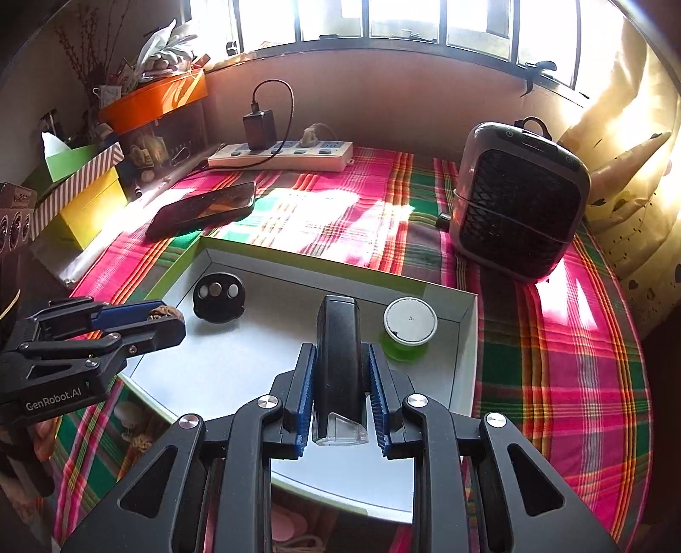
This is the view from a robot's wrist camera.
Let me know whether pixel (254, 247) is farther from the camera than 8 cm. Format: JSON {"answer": true}
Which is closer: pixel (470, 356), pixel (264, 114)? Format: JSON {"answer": "pixel (470, 356)"}
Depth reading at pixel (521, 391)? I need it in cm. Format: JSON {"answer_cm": 14.8}
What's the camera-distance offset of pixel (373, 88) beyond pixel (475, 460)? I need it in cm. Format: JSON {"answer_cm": 32.3}
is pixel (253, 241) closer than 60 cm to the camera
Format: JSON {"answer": true}
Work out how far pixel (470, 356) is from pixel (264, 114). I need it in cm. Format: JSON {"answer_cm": 42.7}
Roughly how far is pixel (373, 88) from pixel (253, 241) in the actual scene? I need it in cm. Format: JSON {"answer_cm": 37.5}
